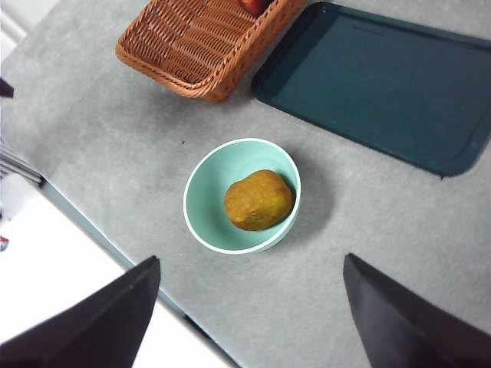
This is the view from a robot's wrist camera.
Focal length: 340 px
Q: Robot self-check: advance 0.6 meters in gripper direction; still short of the dark rectangular plate @ (383, 84)?
A: no
Q: Robot self-check: advance 0.095 meters in gripper direction; still short of the teal bowl @ (205, 195)?
A: yes
Q: Robot self-check: advance 0.5 meters in gripper direction; still short of the dull orange-brown fruit @ (258, 200)?
A: no
Q: To center the dark rectangular plate @ (383, 84) on the gripper's axis, what sideways and vertical motion is required? Reply in plain English.
A: About 0.147 meters to the right and 0.034 meters up.
Q: lateral offset of the teal bowl @ (205, 195) from the gripper fingers? Reply in plain English.
A: About 0.049 meters to the left.
